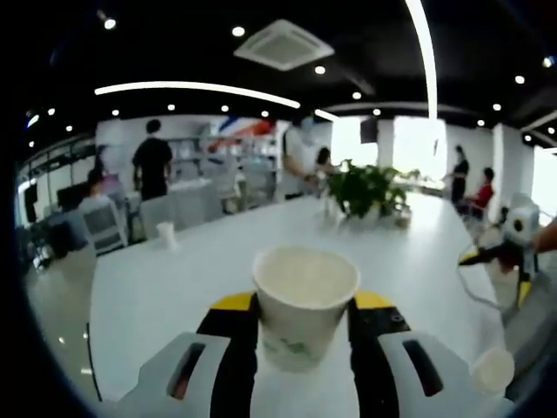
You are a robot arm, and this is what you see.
Prompt: The spot at (403, 127) farther than the spot at (321, 333) by?
a: 161 inches
b: 38 inches
c: 79 inches
Response: a

Prompt: I'd like the distance from the camera to the spot at (365, 301).
a: 3 inches
b: 15 inches
c: 7 inches
d: 32 inches
Response: a

Prompt: What's the depth to the potted plant at (365, 189)?
a: 15 inches
b: 8 inches
c: 27 inches
d: 50 inches
Response: c

Prompt: Guess how far the spot at (208, 301) is from the lens.
a: 14 inches
b: 10 inches
c: 20 inches
Response: a

Prompt: Between the spot at (234, 227) and the spot at (341, 363), which is at greater depth?
a: the spot at (341, 363)
b: the spot at (234, 227)
Response: b

Prompt: I'd like the distance from the camera to the spot at (259, 242).
a: 26 inches
b: 44 inches
Response: a

Prompt: Give me the direct distance from the spot at (365, 301) to the potted plant at (365, 189).
a: 26 inches
b: 38 inches
c: 18 inches
d: 13 inches
Response: a

